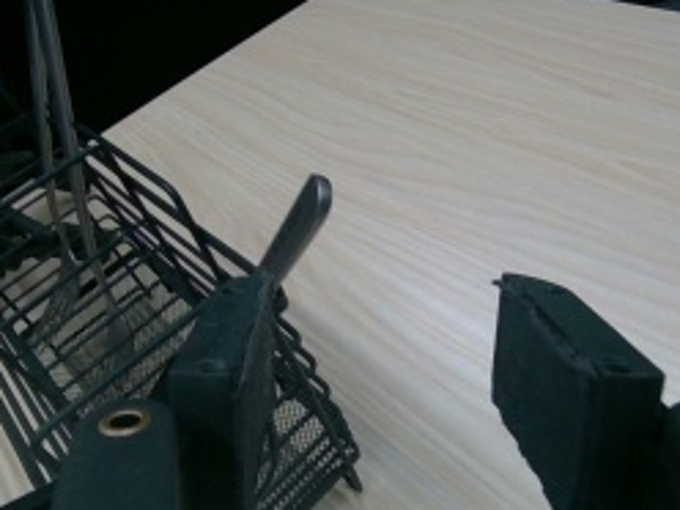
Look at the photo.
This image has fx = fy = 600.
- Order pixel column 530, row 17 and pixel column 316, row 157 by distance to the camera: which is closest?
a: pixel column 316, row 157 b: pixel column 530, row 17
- a: pixel column 316, row 157
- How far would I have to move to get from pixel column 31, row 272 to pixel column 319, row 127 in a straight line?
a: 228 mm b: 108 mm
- a: 228 mm
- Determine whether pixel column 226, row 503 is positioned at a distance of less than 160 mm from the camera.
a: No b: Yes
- b: Yes
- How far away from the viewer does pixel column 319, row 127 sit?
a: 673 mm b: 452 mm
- b: 452 mm
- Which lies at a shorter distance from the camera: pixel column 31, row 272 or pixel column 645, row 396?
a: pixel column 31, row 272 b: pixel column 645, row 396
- b: pixel column 645, row 396
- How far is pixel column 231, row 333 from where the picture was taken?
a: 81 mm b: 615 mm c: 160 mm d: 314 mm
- a: 81 mm
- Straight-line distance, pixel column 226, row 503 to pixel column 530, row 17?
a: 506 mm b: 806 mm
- a: 506 mm
